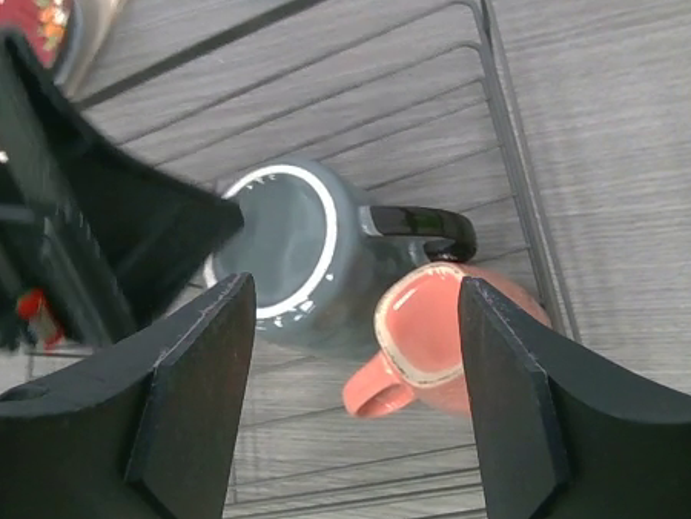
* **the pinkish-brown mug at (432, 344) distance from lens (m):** 0.22
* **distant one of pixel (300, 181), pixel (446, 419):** pixel (446, 419)
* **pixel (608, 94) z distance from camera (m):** 0.33
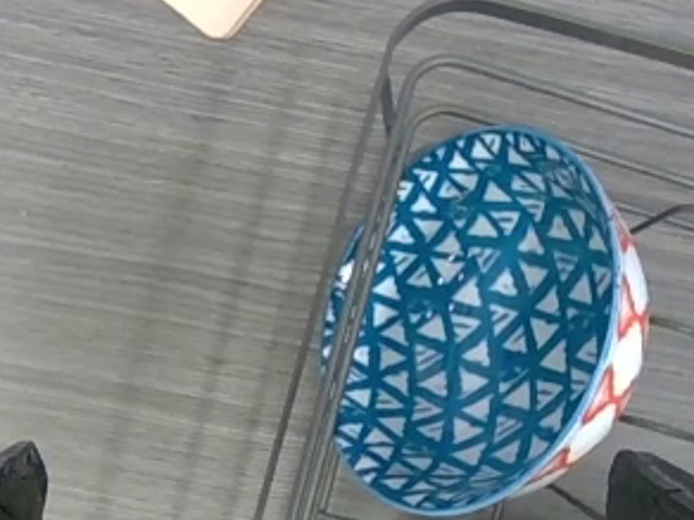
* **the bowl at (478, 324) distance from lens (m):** 0.32
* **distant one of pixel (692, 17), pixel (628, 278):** pixel (692, 17)
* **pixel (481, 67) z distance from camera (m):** 0.33
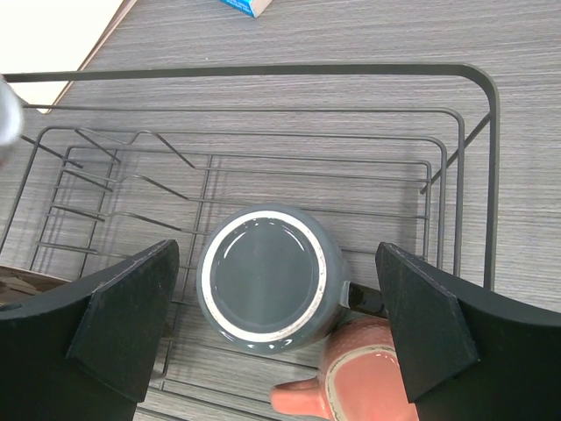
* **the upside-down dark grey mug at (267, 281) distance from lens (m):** 0.19
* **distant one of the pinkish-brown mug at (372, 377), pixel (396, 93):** pixel (396, 93)
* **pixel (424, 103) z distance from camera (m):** 0.31
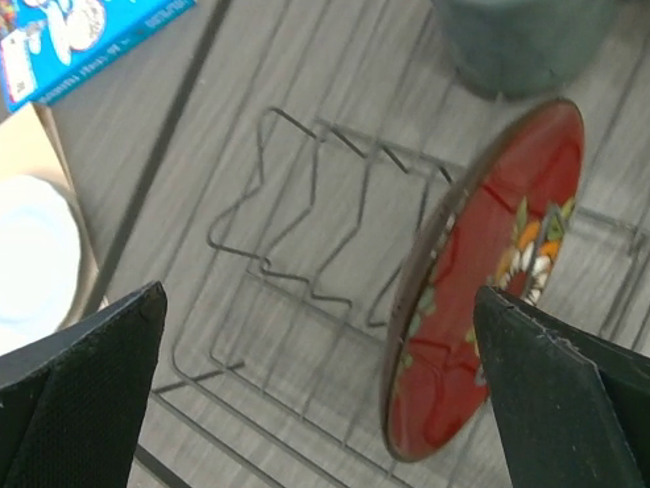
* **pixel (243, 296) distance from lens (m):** 0.36
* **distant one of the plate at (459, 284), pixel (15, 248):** pixel (15, 248)
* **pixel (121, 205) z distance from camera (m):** 0.41
